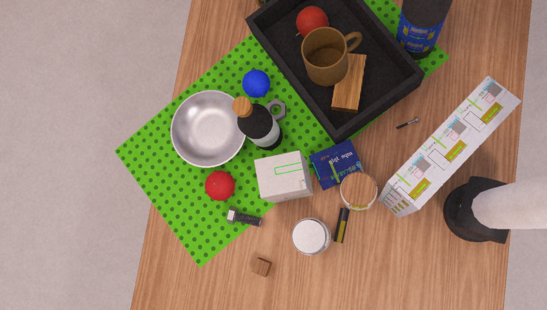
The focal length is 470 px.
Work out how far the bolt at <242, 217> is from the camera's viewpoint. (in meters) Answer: 0.92
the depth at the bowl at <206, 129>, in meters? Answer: 0.98
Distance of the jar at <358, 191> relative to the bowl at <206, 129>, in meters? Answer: 0.37
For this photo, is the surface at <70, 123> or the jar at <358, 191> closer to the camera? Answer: jar at <358, 191>
